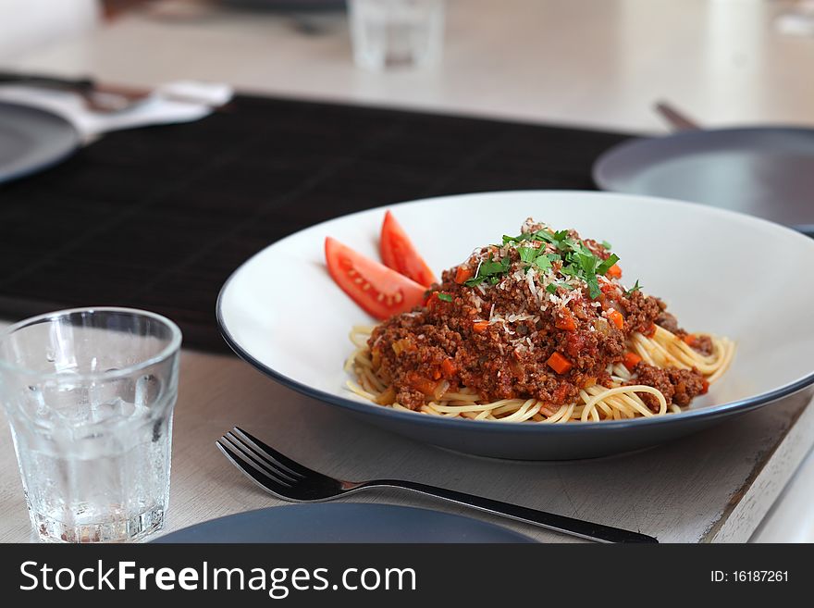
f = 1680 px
(1) In terms of distance to the camera, which is greater: the point at [698, 165] or the black fork seen at [326, 490]?
Solution: The point at [698, 165] is further away.
(2) Give the depth of the parsley garnish seen at [543, 260] relative to the camera. I need it in centimeters.
Solution: 72.0 cm from the camera.
(3) Looking at this photo, what's the depth of the fork handle seen at [520, 513]? I need it in centimeters.
Solution: The camera is 65.3 cm from the fork handle seen at [520, 513].
(4) What is the depth value of the tomato wedge seen at [371, 281]? I need it in centimeters.
Solution: Around 80.2 cm.
(5) i need the depth for the bolognese meat sauce seen at [526, 327]
I need it in centimeters.
Solution: About 71.9 cm.
(6) Tell me how far into the scene the point at [587, 395] sits, measured from the camera. I need it in centimeters.
Solution: I'd estimate 72.1 cm.
